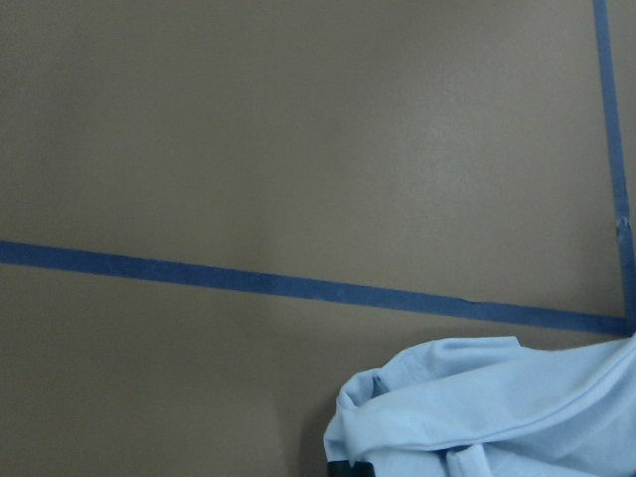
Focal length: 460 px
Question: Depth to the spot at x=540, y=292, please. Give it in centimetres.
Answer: 24.9

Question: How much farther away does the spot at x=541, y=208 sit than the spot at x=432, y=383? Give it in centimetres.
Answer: 5.7

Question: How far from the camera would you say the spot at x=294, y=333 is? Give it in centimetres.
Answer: 22.2

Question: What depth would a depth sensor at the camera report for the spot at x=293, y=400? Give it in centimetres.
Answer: 21.4

